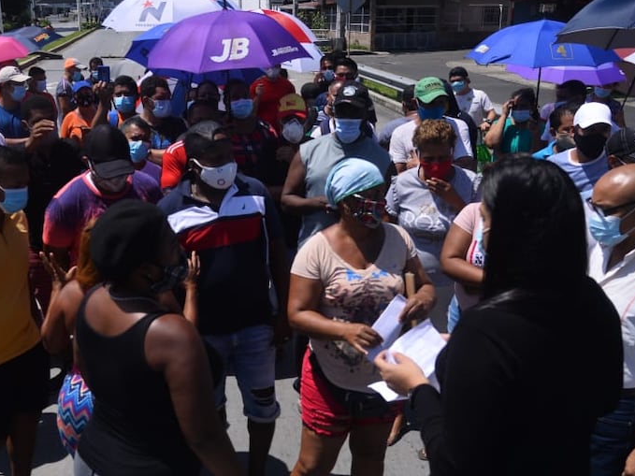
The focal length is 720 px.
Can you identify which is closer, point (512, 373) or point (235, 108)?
point (512, 373)

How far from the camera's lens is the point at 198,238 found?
11.3 ft

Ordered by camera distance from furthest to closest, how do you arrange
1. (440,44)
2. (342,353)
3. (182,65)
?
(440,44), (182,65), (342,353)

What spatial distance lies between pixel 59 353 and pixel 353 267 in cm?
126

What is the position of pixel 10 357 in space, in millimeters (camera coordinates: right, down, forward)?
(-1488, 581, 3332)

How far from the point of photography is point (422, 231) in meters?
4.29

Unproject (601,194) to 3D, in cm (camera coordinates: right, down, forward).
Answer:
(103, -15, 278)

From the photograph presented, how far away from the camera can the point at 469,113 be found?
25.5 feet

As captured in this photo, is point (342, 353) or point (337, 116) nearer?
point (342, 353)

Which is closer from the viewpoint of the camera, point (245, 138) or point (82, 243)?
point (82, 243)

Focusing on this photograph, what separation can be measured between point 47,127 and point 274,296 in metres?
2.49

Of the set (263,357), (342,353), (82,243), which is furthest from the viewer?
(263,357)

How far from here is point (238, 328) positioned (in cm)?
349

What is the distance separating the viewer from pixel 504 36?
8180mm

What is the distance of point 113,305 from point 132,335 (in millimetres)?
126

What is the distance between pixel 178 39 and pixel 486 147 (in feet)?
10.2

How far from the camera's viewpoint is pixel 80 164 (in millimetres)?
5118

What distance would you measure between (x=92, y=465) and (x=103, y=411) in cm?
19

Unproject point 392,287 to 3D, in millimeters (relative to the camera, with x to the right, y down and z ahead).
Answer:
(308, 209, 3054)

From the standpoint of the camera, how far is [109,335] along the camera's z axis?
205 centimetres

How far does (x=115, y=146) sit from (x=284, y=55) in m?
2.36

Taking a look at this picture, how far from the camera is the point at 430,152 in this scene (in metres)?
4.17

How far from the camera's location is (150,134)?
552cm
